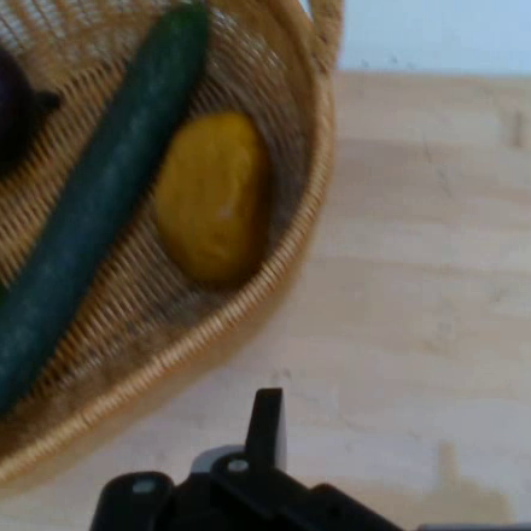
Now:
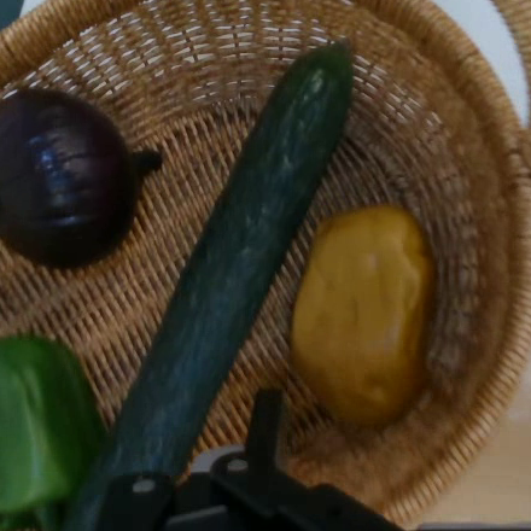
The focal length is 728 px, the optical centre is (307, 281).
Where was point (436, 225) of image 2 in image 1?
[277, 138]
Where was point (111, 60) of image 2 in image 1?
[20, 22]
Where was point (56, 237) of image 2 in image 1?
out of view
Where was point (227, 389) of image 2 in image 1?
[114, 275]
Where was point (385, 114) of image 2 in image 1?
[240, 58]
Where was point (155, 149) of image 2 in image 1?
[56, 92]
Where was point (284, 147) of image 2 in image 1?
[152, 75]
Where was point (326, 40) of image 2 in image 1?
[191, 2]
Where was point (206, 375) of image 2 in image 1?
[87, 243]
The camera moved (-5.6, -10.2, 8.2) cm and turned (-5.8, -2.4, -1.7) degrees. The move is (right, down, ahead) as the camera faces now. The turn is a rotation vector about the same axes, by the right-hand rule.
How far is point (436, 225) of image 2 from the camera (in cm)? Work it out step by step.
Match in image 1: (277, 138)
Lens distortion: small
With the camera's turn undone = (277, 138) rotated by (5.8, 2.4, 1.7) degrees = (313, 59)
Parallax in y = 59 - 225 = -166 px
Pixels from centre = 59 - 281 = -222 px
Depth = (focal length * move down - pixels from centre * move ahead) / parallax = (728 * (-10.2) - (-222) * 8.2) / (-166) = (-7425.6 - (-1820.4)) / (-166) = -5605.2 / (-166) = 33.8 cm
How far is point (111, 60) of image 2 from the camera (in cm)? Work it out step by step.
Match in image 1: (20, 22)
Lens distortion: small
With the camera's turn undone = (20, 22) rotated by (5.8, 2.4, 1.7) degrees = (52, -68)
Parallax in y = -68 - 60 = -128 px
Pixels from centre = -68 - 281 = -349 px
Depth = (focal length * move down - pixels from centre * move ahead) / parallax = (728 * (-10.2) - (-349) * 8.2) / (-128) = (-7425.6 - (-2861.8)) / (-128) = -4563.8 / (-128) = 35.7 cm
